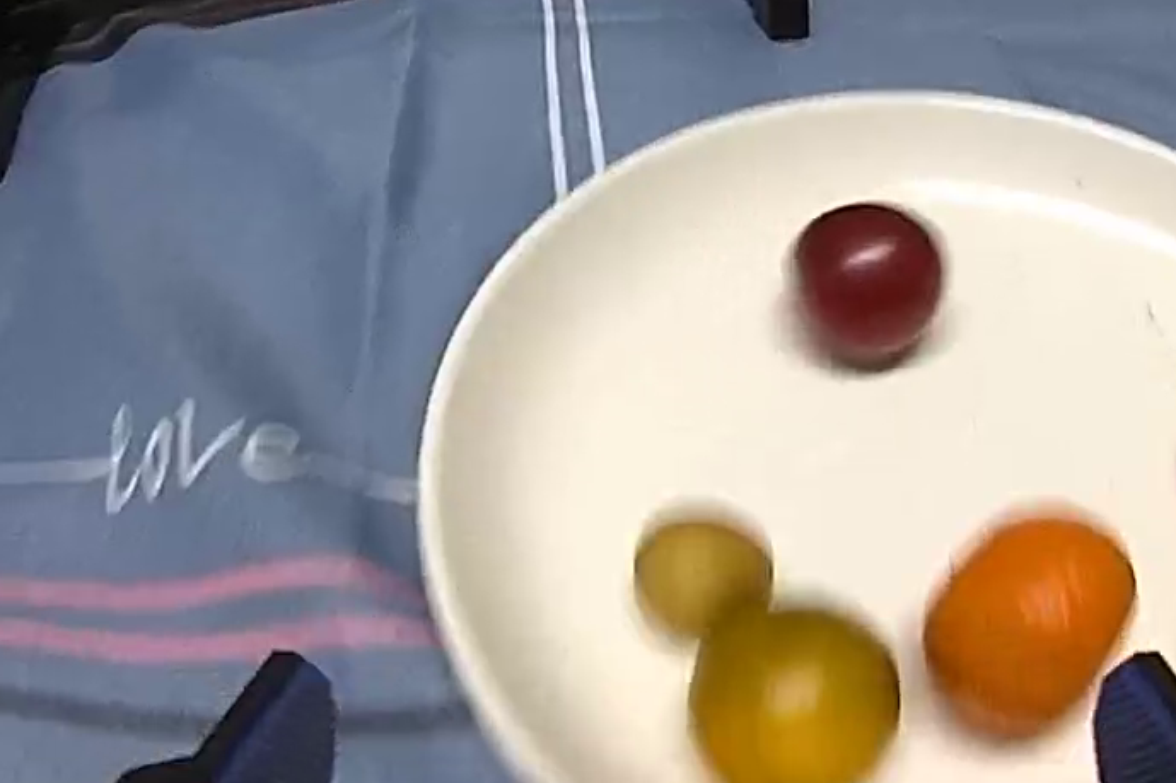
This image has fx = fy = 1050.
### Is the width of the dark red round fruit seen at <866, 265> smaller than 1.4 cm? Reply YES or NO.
NO.

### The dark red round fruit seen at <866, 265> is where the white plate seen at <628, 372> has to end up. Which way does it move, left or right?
Right.

